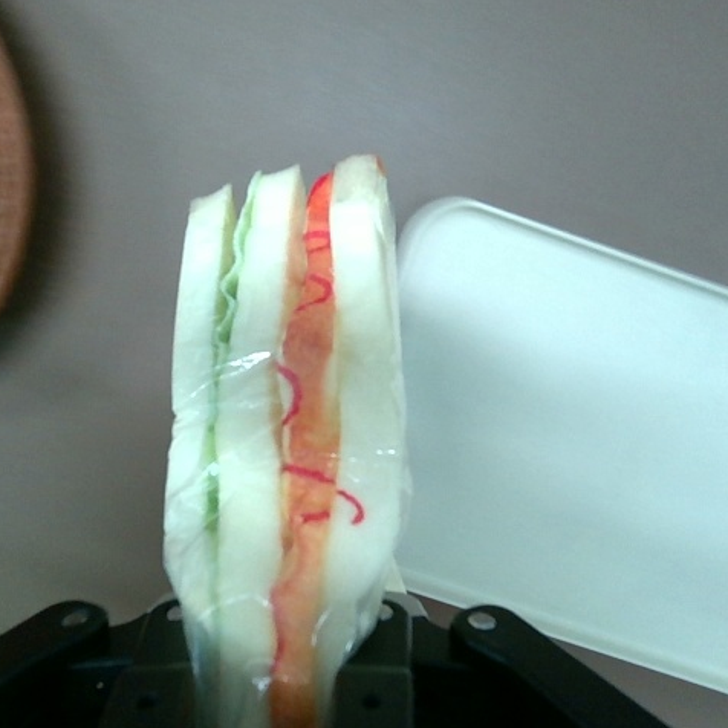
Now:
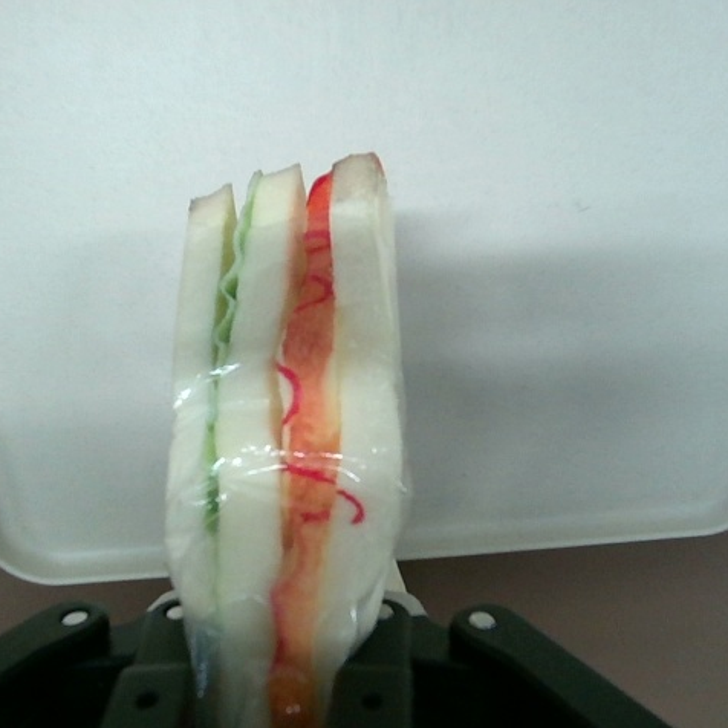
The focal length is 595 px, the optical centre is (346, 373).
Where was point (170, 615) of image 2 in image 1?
on the gripper
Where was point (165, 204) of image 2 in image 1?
[535, 381]
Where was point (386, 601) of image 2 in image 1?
on the gripper
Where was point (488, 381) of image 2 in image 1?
[662, 553]
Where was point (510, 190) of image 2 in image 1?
out of view
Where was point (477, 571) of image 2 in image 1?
[594, 665]
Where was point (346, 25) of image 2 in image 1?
[687, 334]
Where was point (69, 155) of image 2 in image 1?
[497, 334]
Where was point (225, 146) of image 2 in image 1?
[586, 366]
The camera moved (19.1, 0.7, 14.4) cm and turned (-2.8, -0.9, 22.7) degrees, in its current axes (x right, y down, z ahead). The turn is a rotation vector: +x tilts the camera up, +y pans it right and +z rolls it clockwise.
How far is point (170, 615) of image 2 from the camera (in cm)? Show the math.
Match in image 1: it moves with the camera, so can't triangulate
Depth by eye ≈ 11.5 cm
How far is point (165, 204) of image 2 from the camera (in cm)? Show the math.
Match in image 1: (535, 381)
Lens distortion: small
Corrected for the turn = (535, 381) rotated by (2.8, 0.9, -22.7) degrees = (528, 277)
Parallax in x = 528 - 165 = 363 px
Pixels from centre = 528 - 346 = 182 px
Depth = (focal length · move right - pixels from centre · move ahead) / parallax = (595 · 19.1 - 182 · 14.4) / 363 = (11364.5 - 2620.8) / 363 = 8743.7 / 363 = 24.1 cm
